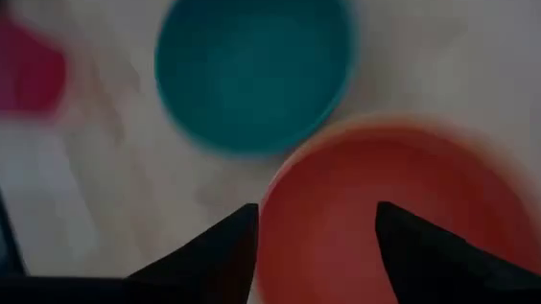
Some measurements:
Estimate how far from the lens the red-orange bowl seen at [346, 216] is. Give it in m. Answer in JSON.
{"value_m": 0.23}
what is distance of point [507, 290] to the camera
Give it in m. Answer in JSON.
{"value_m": 0.05}
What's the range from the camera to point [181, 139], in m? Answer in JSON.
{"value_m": 0.30}
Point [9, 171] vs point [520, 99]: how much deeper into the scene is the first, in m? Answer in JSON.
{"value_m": 0.16}
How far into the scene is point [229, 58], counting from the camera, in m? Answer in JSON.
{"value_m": 0.29}
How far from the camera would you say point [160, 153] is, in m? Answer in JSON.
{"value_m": 0.31}
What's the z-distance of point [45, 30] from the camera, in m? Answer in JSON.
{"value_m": 0.38}
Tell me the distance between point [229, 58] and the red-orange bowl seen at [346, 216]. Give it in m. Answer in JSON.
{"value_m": 0.18}
